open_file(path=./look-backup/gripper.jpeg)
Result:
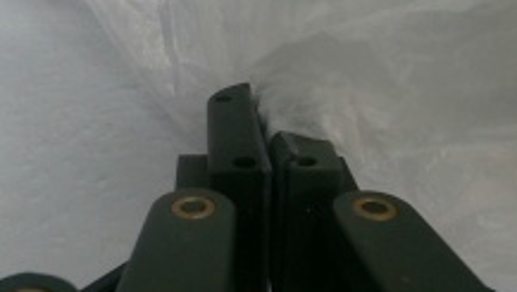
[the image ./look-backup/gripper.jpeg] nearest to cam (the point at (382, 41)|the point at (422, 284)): The point at (422, 284)
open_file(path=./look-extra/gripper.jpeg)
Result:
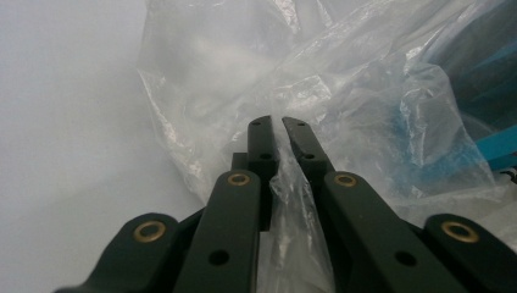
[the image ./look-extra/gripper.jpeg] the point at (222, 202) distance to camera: 6.5 cm
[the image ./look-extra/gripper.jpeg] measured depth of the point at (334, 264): 7.0 cm
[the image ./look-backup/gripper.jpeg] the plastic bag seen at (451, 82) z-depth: 12.0 cm
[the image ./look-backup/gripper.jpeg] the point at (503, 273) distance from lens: 13.1 cm
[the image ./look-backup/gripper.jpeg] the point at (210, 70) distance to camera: 12.2 cm
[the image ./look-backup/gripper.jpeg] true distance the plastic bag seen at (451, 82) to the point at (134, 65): 7.6 cm
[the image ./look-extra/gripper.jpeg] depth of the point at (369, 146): 12.2 cm
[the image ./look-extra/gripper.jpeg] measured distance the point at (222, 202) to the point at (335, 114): 8.4 cm
